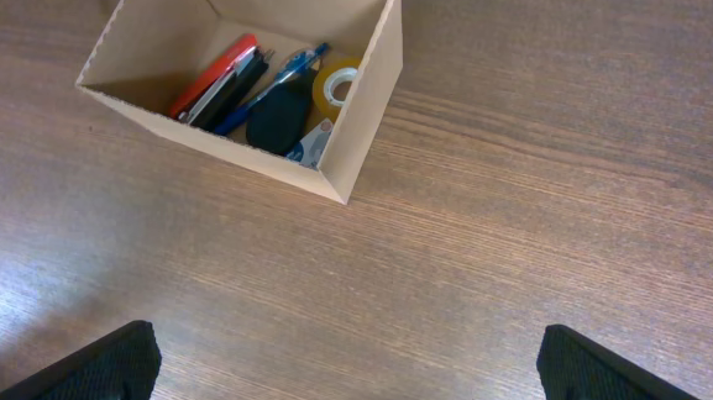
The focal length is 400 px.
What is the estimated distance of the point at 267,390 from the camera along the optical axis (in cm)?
31.4

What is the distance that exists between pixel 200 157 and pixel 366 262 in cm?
17.8

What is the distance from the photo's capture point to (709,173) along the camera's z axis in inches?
11.97

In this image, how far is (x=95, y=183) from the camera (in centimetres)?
37.1

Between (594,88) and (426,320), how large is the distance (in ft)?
0.764

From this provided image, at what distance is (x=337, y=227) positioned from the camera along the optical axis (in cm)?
33.3

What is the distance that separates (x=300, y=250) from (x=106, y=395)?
257 millimetres

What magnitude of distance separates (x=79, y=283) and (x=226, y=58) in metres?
0.241

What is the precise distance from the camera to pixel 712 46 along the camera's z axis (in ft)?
1.059

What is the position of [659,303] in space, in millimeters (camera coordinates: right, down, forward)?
(218, 74, 291)

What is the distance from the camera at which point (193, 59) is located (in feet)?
1.218

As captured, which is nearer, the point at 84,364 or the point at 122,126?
the point at 84,364

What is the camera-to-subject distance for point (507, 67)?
34.1 cm

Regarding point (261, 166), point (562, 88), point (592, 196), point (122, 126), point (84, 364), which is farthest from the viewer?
point (122, 126)

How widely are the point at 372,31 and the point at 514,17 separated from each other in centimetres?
13.3

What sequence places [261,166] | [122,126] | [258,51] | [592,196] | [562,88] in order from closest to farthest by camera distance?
[261,166] < [592,196] < [562,88] < [258,51] < [122,126]

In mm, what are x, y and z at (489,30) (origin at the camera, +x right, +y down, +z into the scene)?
(117, -149, 350)

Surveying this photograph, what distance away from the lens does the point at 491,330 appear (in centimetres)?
30.2

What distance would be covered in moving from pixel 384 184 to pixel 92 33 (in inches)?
13.62

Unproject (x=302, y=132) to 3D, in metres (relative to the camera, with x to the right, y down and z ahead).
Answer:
(-0.047, -0.058, 0.342)

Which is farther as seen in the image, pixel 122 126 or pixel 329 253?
pixel 122 126

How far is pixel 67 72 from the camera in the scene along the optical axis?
400 millimetres
